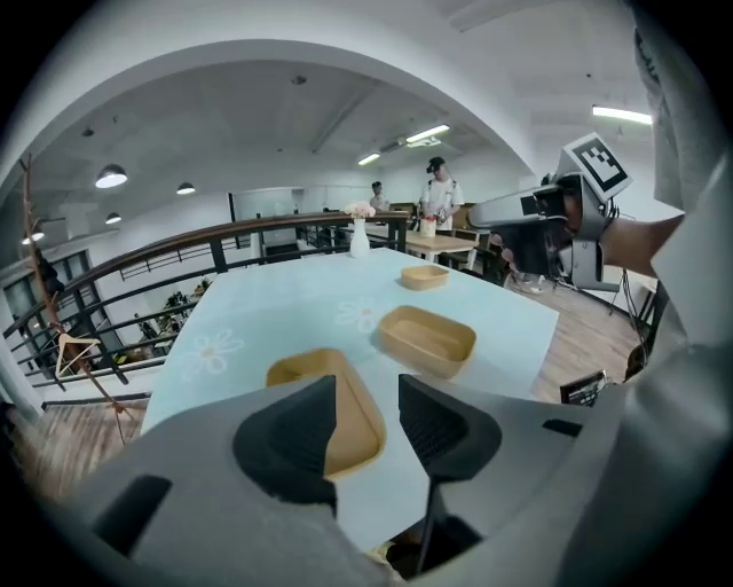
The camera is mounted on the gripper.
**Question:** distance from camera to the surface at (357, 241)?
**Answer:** 0.863 m

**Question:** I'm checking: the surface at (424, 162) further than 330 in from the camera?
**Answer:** no

